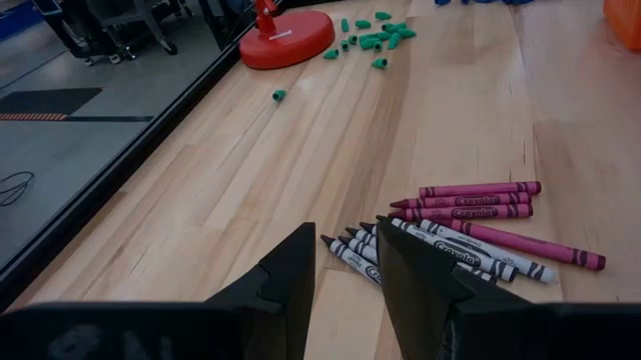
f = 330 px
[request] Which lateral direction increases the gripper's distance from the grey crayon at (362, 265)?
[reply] left
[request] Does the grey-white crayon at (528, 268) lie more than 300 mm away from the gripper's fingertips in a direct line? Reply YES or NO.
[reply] NO
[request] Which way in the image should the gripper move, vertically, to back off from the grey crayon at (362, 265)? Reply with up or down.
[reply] up
